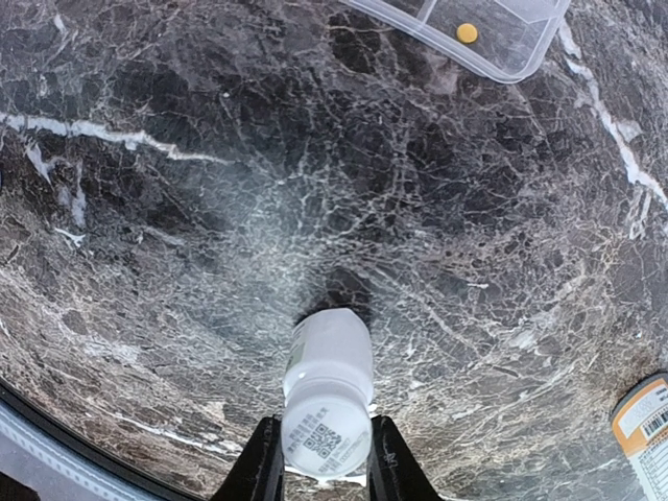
depth at pixel (227,406) = 16.4 cm
depth at pixel (526,244) = 11.6 cm
depth at pixel (248,421) = 16.8 cm
depth at pixel (376,160) = 10.7 cm
depth at pixel (129,45) = 9.3 cm
depth at pixel (509,196) = 10.9 cm
